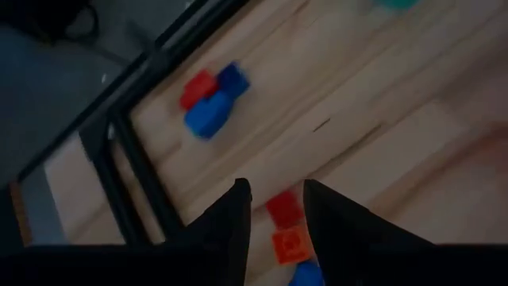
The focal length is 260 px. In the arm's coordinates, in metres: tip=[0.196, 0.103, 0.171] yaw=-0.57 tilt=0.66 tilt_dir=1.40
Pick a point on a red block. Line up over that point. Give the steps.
Red block: at (202, 86)
Spot straight below the gripper: (314, 203)
Offset right in the image ~ -0.122 m
Offset up in the image ~ 0.138 m
Image right, in the arm's axes = (cos(yaw), sin(yaw)) = (cos(-0.57), sin(-0.57)) = (0.842, -0.540)
Image up, in the arm's axes = (-sin(yaw), cos(yaw)) = (0.540, 0.842)
Move = offset right * image right + offset up * image up = -0.122 * (0.842, -0.540) + 0.138 * (0.540, 0.842) = (-0.028, 0.182) m
Target = tip + move = (0.196, 0.103) + (-0.028, 0.182) = (0.168, 0.285) m
Distance to move = sqrt((-0.028)**2 + 0.182**2) = 0.184 m
Lined up before moving (within 0.02 m)? 0.184 >= 0.02, so no
